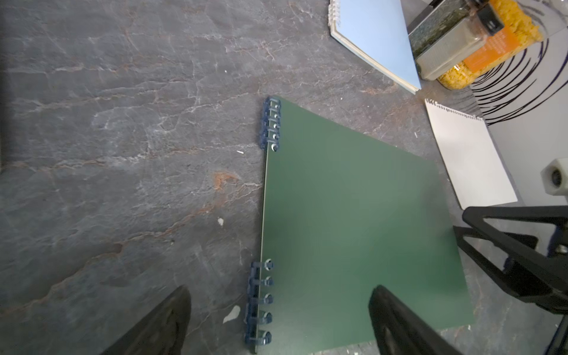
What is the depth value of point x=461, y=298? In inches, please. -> 9.2 inches
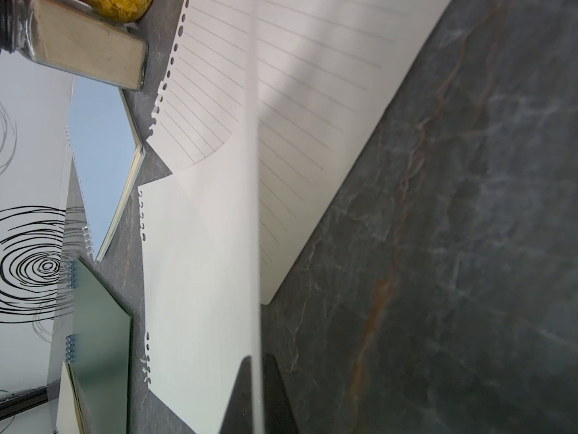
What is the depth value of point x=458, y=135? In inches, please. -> 3.5 inches
